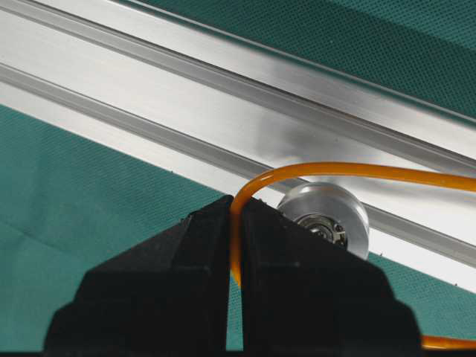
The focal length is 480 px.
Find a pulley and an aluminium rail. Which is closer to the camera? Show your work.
Pulley: pixel (323, 216), depth ~ 14.7 cm
Aluminium rail: pixel (187, 97), depth ~ 17.8 cm
Comparison: 14.7 < 17.8
Closer to the camera: pulley
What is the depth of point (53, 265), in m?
0.267
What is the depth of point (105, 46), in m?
0.181
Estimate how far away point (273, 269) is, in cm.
8.7
